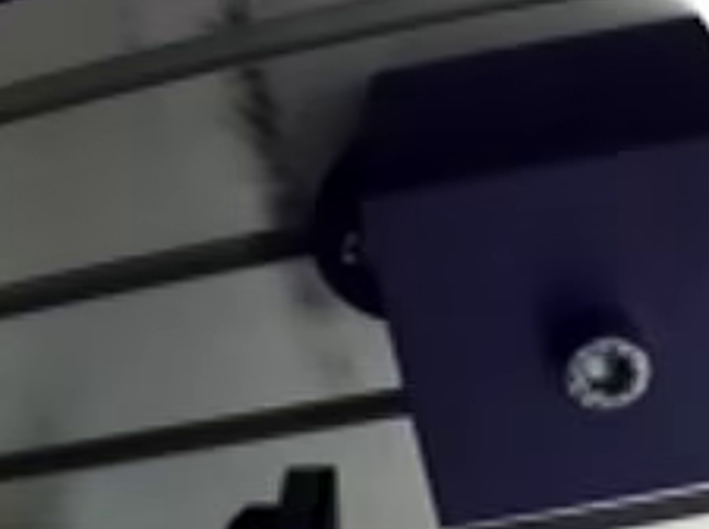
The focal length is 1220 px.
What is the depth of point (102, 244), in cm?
28.8
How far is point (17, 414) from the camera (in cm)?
31.5
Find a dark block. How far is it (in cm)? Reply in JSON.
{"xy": [578, 221], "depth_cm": 20.8}
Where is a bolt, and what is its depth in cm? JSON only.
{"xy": [600, 369], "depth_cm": 22.1}
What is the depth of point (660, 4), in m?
0.257
